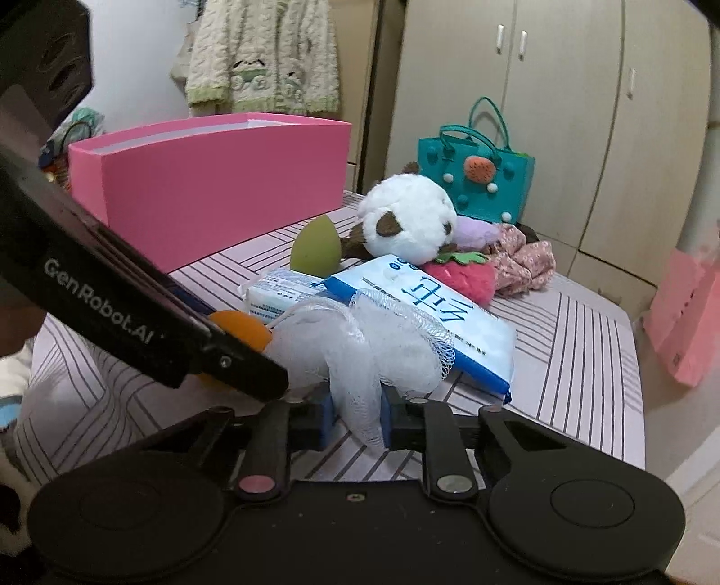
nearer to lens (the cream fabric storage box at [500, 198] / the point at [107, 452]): no cream fabric storage box in view
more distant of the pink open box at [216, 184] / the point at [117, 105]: the point at [117, 105]
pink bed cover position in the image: no pink bed cover in this image
